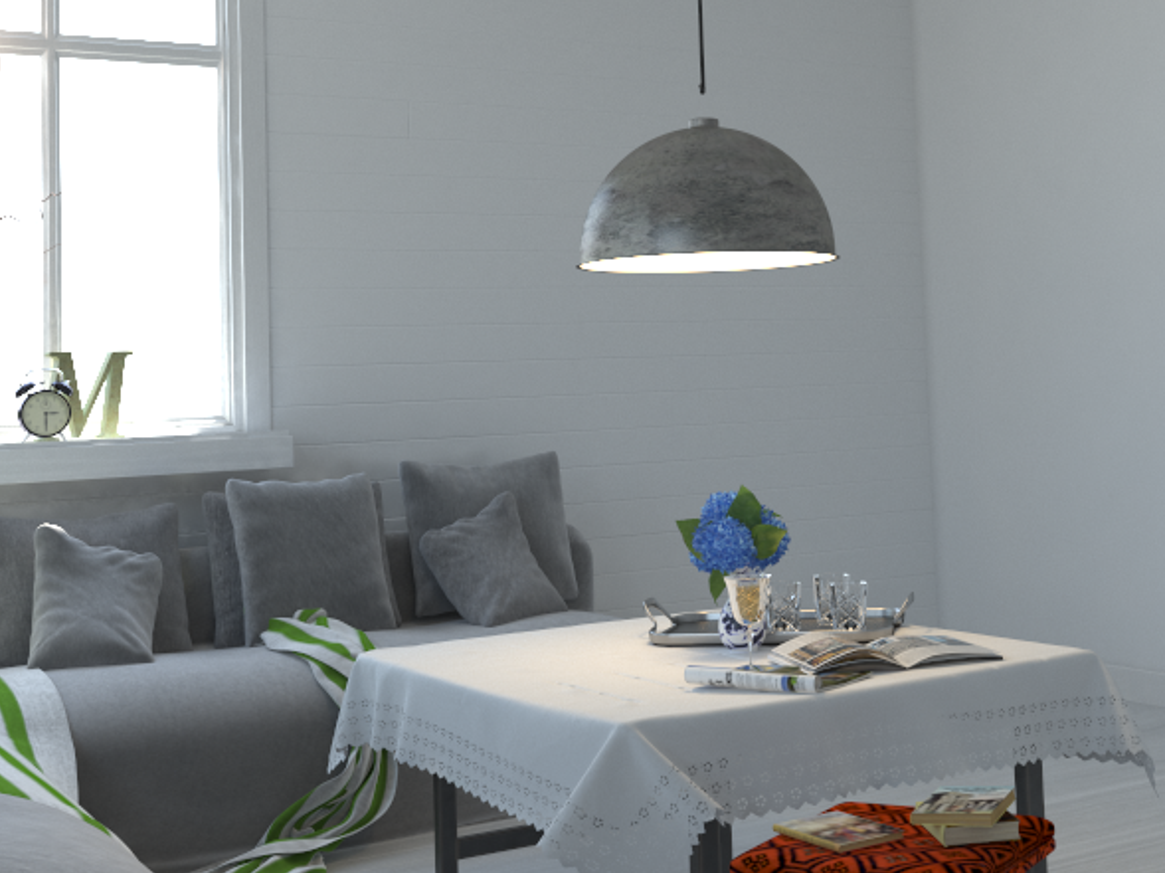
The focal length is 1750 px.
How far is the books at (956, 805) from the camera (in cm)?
288.1
